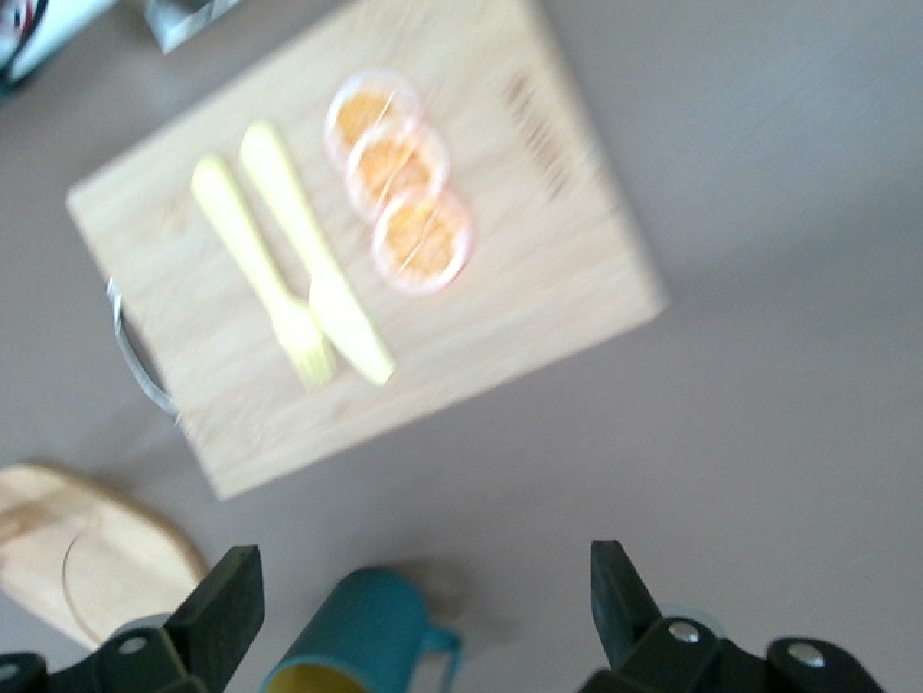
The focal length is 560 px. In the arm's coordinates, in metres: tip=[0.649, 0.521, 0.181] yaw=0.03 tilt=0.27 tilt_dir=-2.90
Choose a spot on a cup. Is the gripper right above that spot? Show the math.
Cup: pixel (354, 644)
Where the gripper would land: (524, 393)
Error right in the picture ~ -0.089 m
Error up in the picture ~ -0.138 m
Picture right, in the arm's axes = (cos(yaw), sin(yaw)) = (cos(0.03), sin(0.03)) = (1.000, 0.030)
Picture up, in the arm's axes = (-sin(yaw), cos(yaw)) = (-0.030, 1.000)
Move = error right * picture right + error up * picture up = -0.089 * (1.000, 0.030) + (-0.138) * (-0.030, 1.000) = (-0.085, -0.141) m
Goal = tip + move = (0.649, 0.521) + (-0.085, -0.141) = (0.564, 0.380) m
Length of the move = sqrt((-0.085)**2 + (-0.141)**2) = 0.165 m
Lined up (within 0.02 m)? 0.165 >= 0.02, so no
